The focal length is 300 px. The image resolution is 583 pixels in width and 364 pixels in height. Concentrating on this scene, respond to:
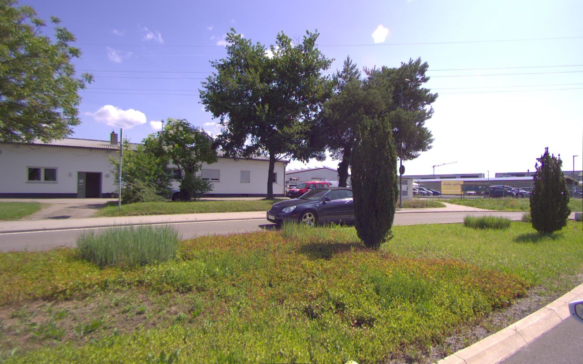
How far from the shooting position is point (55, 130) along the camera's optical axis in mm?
17776

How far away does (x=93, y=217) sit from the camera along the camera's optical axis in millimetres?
11555

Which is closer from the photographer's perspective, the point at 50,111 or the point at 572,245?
the point at 572,245

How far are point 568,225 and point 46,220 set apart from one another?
1961 cm

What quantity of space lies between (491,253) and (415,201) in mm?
15233

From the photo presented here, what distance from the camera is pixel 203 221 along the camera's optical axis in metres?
11.3

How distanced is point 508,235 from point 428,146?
38.6ft

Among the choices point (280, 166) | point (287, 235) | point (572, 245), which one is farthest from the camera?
point (280, 166)

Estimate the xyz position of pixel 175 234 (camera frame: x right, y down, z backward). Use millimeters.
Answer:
(-2146, 867, -5398)

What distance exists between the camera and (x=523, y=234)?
9.24 metres

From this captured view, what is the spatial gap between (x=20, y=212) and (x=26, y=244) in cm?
600

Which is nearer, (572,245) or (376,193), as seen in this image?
(376,193)

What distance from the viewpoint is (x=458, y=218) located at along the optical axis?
1427 cm

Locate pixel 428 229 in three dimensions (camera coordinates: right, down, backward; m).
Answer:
(4.53, 1.46, -10.04)

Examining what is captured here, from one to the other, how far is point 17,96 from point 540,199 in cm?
2515

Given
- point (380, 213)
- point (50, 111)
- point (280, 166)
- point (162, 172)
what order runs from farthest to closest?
point (280, 166), point (50, 111), point (162, 172), point (380, 213)

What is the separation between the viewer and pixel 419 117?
17.8 meters

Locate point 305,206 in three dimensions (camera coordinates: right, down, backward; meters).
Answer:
(0.43, 0.79, -10.88)

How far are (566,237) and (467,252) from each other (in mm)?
4746

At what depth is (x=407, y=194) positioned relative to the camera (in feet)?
75.5

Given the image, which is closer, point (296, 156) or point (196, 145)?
point (196, 145)

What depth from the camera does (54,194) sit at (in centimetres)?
2430

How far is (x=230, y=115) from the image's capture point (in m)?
21.6
